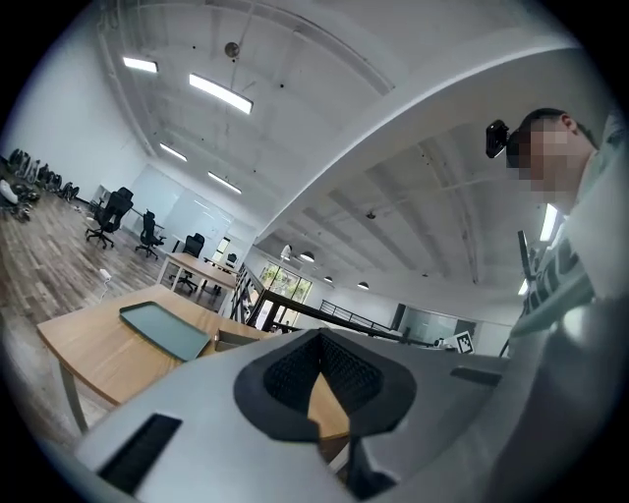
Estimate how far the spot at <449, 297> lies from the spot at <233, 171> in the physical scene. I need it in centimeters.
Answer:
About 895.6cm.
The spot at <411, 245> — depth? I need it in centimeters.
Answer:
About 421.0cm.
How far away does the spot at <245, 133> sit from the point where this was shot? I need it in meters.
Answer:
About 2.749m.
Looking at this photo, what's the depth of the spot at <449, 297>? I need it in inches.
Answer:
About 169.2in.
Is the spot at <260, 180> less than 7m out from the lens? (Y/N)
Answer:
Y.
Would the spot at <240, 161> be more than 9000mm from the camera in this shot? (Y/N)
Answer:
N.
